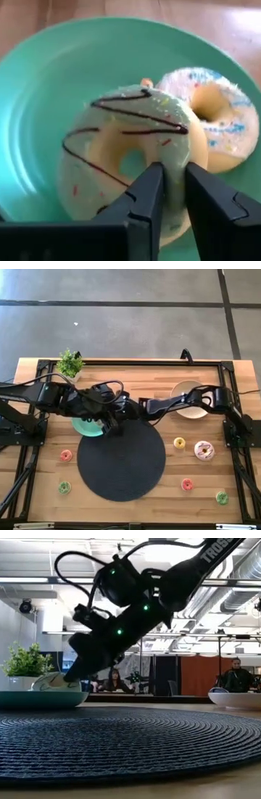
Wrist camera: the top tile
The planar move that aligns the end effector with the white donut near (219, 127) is 3 centimetres right and 1 centimetre up.
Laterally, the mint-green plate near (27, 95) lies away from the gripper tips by 10 centimetres left.
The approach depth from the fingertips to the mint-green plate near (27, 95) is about 7 centimetres.
